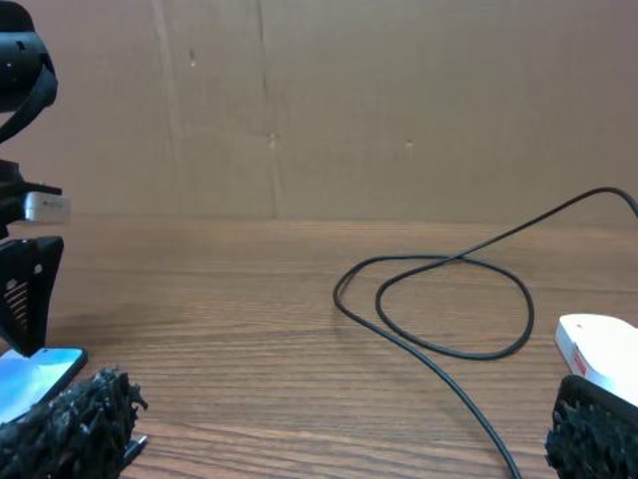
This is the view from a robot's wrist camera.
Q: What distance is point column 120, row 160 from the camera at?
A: ~65.8 centimetres
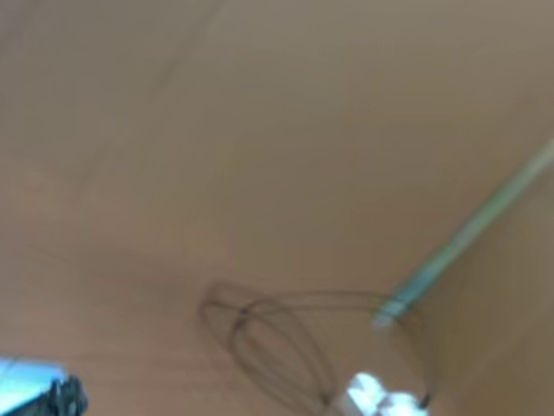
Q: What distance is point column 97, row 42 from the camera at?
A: ~59.1 centimetres
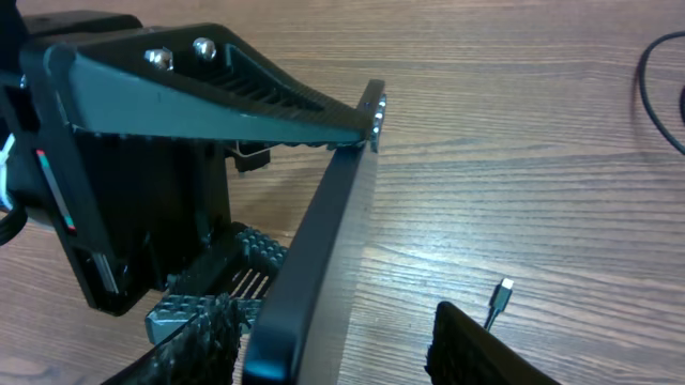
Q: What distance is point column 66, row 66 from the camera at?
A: ~8.3 centimetres
